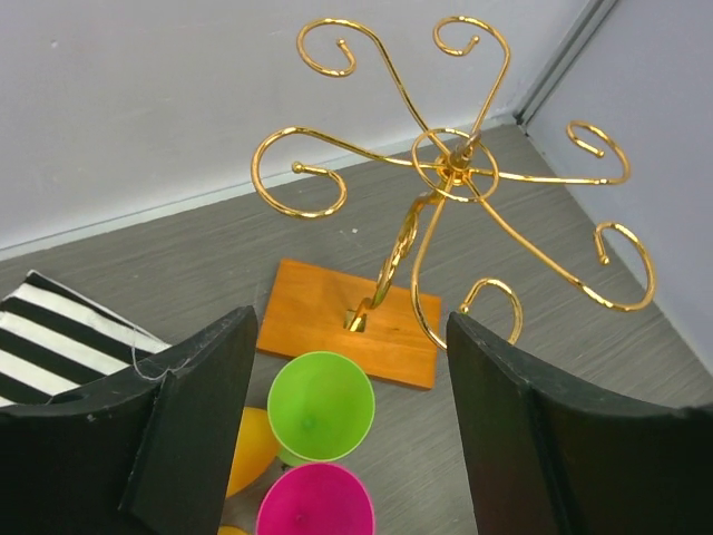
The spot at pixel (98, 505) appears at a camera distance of 0.063 meters.
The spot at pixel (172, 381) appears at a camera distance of 0.084 meters.
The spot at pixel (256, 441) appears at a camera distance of 0.415 meters.
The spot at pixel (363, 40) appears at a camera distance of 0.509 meters.
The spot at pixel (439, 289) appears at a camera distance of 0.598 meters.
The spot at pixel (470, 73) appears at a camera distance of 0.659 meters.
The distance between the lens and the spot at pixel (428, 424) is 0.511 meters.
